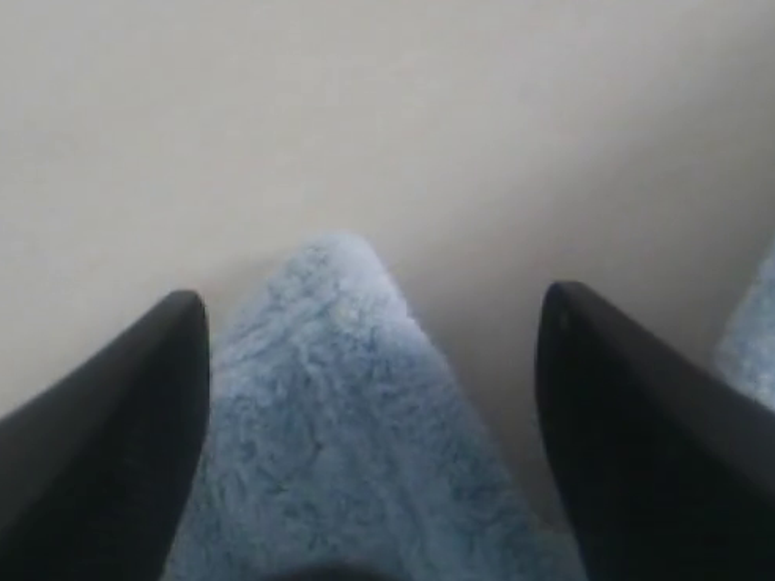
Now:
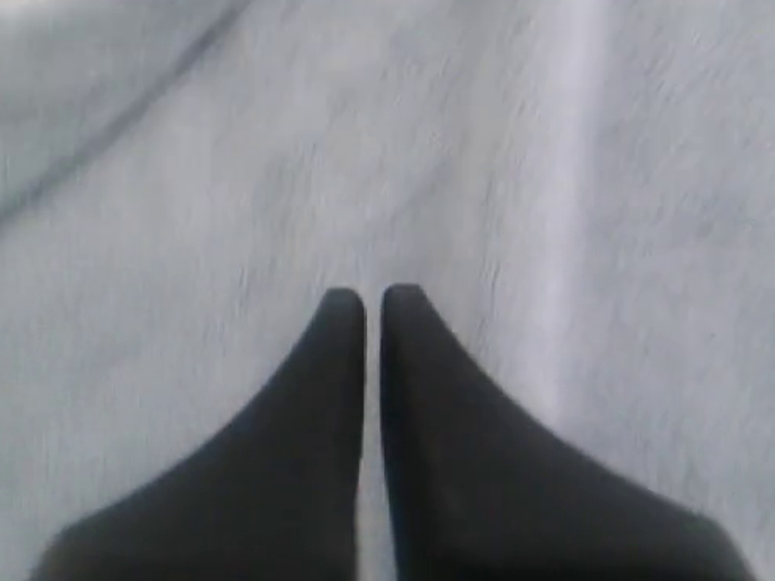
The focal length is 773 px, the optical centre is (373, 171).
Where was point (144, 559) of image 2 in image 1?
on the gripper
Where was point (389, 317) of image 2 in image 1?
on the gripper
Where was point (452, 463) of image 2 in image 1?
on the gripper
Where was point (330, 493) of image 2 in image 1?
on the gripper
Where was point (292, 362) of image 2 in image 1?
on the gripper
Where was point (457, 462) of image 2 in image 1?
on the gripper
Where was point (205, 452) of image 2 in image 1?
on the gripper
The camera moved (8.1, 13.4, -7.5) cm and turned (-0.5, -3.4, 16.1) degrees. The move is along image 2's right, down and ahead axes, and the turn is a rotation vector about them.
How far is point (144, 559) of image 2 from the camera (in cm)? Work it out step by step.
Match in image 1: it moves with the camera, so can't triangulate
Depth ≈ 5.0 cm
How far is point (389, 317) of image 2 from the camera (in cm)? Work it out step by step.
Match in image 1: it moves with the camera, so can't triangulate
Depth ≈ 10.5 cm
